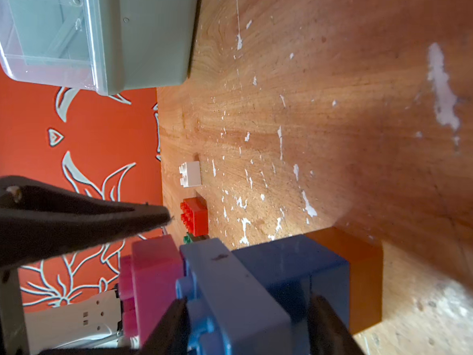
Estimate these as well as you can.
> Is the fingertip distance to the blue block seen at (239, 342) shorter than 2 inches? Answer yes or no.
Yes.
